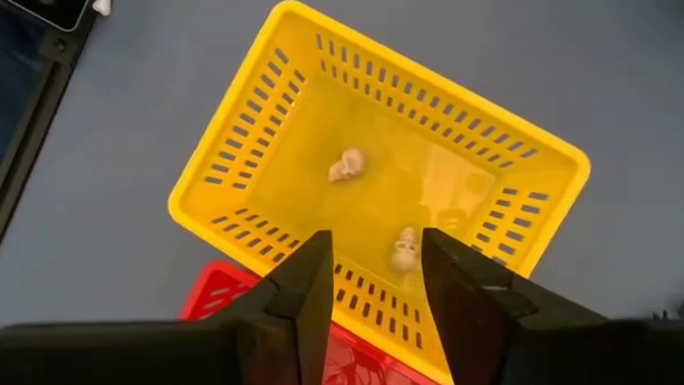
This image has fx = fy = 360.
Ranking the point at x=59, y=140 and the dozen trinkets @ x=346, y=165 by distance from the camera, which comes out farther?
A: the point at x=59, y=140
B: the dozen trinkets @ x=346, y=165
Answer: A
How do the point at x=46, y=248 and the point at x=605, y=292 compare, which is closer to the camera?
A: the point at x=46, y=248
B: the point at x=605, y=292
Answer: B
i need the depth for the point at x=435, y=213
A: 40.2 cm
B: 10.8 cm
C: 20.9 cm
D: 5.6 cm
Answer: C
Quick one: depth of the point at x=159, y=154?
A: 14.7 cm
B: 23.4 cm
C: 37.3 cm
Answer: B
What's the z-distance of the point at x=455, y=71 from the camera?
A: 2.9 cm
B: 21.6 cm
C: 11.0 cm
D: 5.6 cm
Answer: B
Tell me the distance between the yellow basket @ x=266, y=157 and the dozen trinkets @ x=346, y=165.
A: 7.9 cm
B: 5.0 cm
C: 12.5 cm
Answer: B
